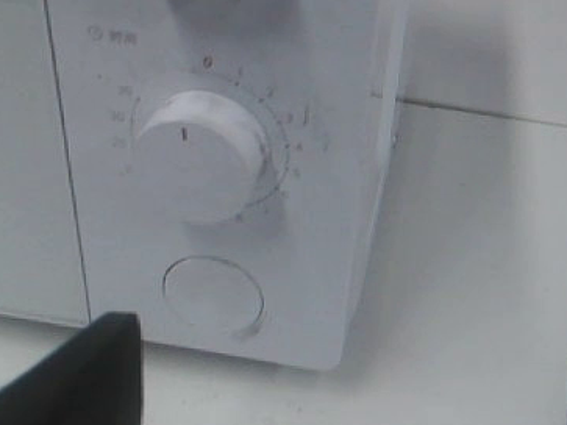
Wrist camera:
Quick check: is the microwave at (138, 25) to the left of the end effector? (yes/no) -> Yes.
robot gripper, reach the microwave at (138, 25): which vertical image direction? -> Up.
